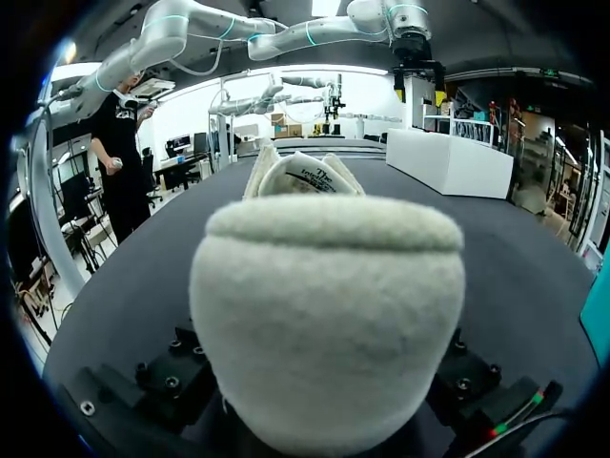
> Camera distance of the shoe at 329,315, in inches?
Roughly 1.5 inches.
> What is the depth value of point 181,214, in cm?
Depth: 33.2 centimetres.
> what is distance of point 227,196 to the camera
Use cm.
Depth: 40.6 centimetres.
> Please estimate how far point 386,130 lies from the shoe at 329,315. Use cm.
Estimated: 432.8 centimetres.
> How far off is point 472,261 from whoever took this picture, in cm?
Somewhere near 19.1 centimetres.
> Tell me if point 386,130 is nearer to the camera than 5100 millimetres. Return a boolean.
true
